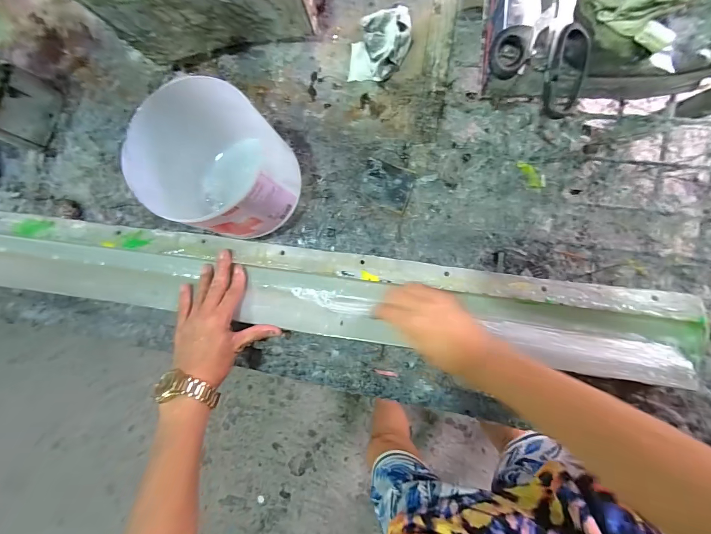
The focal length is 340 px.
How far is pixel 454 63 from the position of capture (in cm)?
45.6

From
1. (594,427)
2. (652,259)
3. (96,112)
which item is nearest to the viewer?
(594,427)

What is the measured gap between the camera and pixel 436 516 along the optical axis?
0.539 metres

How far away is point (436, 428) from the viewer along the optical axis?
1240 mm

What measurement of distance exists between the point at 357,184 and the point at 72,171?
17.95 inches

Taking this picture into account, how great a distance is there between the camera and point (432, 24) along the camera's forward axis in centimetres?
45.3

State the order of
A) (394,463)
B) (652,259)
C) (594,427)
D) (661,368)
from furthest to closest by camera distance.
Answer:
(394,463) > (652,259) > (661,368) > (594,427)

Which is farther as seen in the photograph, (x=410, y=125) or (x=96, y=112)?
(x=96, y=112)

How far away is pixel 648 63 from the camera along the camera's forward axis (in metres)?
0.344

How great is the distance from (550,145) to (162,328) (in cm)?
60.1

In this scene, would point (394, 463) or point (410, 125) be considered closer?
point (410, 125)

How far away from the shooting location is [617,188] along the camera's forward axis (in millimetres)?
426

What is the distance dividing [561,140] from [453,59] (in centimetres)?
17.8

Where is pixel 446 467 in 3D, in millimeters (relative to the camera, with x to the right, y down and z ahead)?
(339, 745, 1256)

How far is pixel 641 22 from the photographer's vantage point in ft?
1.077

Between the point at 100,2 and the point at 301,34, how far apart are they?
0.746 feet

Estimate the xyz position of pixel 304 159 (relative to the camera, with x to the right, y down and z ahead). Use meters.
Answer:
(-0.073, -0.154, 0.481)

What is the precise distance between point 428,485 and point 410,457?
8.7 cm

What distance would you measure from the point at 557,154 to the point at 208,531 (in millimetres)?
1746

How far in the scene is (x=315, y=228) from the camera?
0.477 m

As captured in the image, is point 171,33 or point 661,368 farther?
point 171,33

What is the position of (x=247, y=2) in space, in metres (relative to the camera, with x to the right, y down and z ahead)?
(-0.125, -0.305, 0.388)

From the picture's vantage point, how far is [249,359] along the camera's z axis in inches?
19.59
